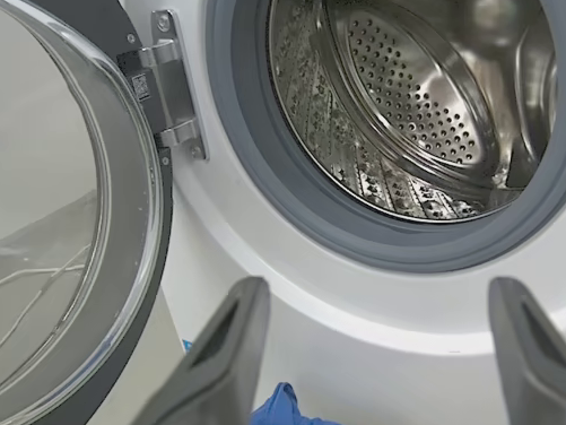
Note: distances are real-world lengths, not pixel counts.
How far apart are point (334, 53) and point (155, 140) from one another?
41.2 centimetres

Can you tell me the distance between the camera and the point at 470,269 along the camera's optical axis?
47.6cm

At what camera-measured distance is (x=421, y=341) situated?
0.526 m

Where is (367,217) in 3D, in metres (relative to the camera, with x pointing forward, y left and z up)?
(0.571, -0.086, -0.005)

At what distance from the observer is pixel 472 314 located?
48.9 cm

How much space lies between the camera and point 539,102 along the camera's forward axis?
2.364 feet

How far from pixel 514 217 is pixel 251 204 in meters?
0.271

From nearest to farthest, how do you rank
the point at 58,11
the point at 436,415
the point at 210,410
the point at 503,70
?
1. the point at 210,410
2. the point at 58,11
3. the point at 436,415
4. the point at 503,70

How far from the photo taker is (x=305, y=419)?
55.9 centimetres

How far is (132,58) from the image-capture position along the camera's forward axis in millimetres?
522

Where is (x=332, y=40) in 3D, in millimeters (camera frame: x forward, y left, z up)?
(866, -75, 259)

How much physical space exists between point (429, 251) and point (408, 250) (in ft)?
0.072

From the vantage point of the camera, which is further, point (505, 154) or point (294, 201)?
point (505, 154)

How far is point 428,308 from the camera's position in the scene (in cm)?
51.4

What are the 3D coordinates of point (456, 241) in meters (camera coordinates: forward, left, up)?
(0.470, -0.149, -0.024)

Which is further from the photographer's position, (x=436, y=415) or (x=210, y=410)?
(x=436, y=415)

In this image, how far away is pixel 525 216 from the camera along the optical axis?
42.3 centimetres

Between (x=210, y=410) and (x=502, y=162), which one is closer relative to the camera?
(x=210, y=410)

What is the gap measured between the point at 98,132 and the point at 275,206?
0.173 metres

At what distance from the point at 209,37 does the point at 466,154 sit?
457 mm

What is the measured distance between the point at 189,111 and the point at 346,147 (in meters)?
0.308

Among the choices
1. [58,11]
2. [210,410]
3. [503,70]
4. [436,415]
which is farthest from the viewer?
[503,70]

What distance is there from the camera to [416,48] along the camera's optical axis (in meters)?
0.802
